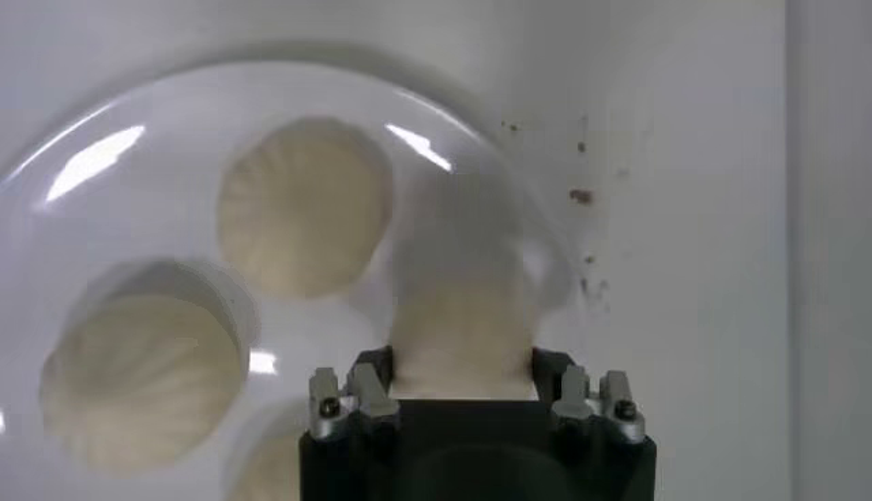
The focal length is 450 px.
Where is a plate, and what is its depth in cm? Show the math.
Location: (111, 194)
Edges: (163, 80), (303, 418)
Apparent size = √((303 − 163)² + (418 − 80)²) = 366 px
Real size ≈ 18.0 cm
Depth = focal length × real size ÷ apparent size = 450 × 18.0 ÷ 366 = 22.1 cm
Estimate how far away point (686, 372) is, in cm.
28.4
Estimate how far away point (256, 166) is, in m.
0.21
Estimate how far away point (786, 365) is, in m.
0.30
